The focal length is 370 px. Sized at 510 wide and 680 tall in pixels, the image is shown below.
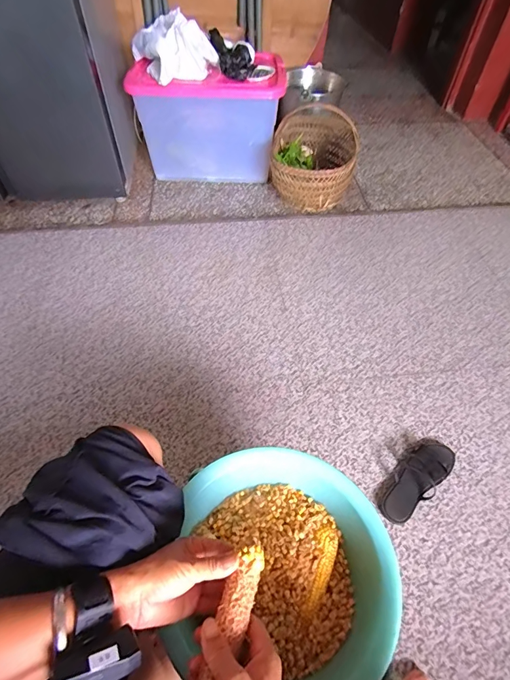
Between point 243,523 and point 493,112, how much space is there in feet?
8.08

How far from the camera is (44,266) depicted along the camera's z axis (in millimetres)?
1308

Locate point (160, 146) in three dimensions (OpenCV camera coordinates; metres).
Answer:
(-0.401, -0.821, 1.578)

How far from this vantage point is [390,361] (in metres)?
1.10

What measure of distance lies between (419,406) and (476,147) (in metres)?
1.60

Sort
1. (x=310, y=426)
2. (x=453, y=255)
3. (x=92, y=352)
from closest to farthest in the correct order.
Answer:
(x=310, y=426) < (x=92, y=352) < (x=453, y=255)

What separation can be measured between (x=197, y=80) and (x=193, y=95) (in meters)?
0.06

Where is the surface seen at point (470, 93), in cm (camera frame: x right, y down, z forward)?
(116.8, -133.5, 201.4)

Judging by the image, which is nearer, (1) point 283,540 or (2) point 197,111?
(1) point 283,540

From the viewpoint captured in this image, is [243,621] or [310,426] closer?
[243,621]

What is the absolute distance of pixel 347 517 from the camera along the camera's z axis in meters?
0.61

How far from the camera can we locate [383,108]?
221.9cm

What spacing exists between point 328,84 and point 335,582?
1.89 meters

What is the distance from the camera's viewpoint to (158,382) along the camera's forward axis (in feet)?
3.39

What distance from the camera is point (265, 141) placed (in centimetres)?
154.4

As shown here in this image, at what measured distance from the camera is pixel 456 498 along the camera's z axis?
34.25 inches

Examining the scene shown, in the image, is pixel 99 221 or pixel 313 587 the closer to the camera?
pixel 313 587

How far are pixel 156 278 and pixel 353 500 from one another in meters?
0.98

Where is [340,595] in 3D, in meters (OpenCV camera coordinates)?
(0.127, 0.380, 0.552)

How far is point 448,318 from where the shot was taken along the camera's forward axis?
1.21m

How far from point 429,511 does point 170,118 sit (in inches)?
63.12

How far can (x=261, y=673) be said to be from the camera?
0.35m

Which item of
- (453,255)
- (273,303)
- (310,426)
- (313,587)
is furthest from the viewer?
(453,255)
